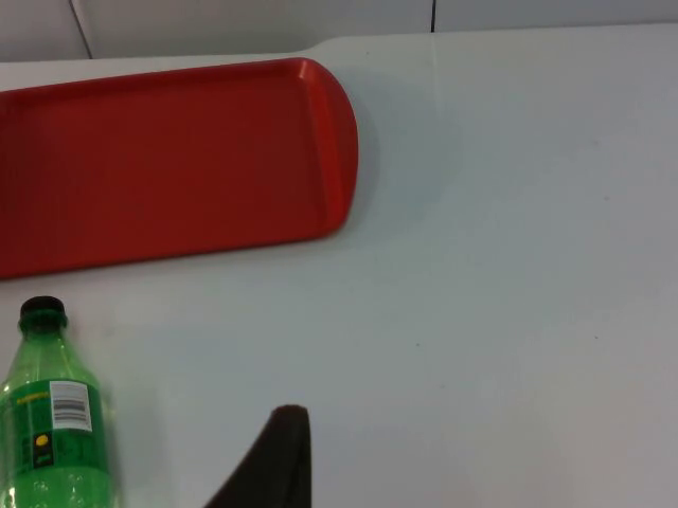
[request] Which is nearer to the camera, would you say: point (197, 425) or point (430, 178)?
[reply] point (197, 425)
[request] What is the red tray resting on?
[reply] A white table
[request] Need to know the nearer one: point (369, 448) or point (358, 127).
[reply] point (369, 448)
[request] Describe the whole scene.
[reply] A pale, mostly bare surface fills the view, with an empty red tray at the upper left and a green bottle with a black cap at the lower left. A dark shape, probably part of the gripper, comes in from the bottom edge. Grey panels run along the top, behind the surface.
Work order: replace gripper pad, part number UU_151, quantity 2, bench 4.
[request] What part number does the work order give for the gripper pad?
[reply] The part number for the gripper pad is UU_151.
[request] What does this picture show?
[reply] A white table with a red tray and a green plastic bottle on it, with a dark object poking in at the bottom edge.
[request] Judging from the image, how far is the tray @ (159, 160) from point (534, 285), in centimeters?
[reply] 35.3 cm
